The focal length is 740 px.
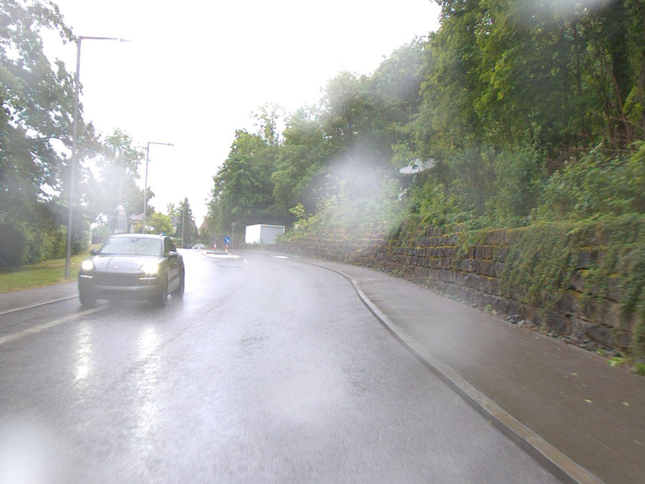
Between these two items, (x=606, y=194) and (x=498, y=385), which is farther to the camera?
(x=606, y=194)

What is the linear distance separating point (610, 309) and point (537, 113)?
943 inches

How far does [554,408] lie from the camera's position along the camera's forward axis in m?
6.91

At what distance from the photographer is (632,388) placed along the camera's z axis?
8.05 meters

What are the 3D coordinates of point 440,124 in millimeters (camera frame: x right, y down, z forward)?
(5328, -5069, 33554)

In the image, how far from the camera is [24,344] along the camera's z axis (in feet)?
35.6

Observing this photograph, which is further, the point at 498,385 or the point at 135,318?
the point at 135,318

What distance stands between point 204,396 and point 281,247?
65.6m

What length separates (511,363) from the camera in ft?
31.6

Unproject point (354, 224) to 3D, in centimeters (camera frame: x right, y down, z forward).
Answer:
(224, -117, 5255)

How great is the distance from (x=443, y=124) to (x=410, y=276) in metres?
6.93

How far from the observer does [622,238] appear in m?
10.7

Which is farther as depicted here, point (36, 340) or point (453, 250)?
point (453, 250)

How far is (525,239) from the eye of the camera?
15362 mm

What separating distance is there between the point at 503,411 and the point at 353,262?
4340 centimetres

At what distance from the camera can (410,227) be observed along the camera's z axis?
35.5m

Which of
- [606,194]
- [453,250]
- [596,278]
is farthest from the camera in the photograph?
[453,250]

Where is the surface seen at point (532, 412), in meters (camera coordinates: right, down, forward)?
(1.95, 1.51, 6.95)

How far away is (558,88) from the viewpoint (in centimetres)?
3040

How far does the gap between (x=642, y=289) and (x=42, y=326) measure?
9.86m

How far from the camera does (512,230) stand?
56.9ft

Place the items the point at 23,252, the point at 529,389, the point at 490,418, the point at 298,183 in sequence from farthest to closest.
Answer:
the point at 298,183 → the point at 23,252 → the point at 529,389 → the point at 490,418

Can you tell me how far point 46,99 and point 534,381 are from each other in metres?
28.0
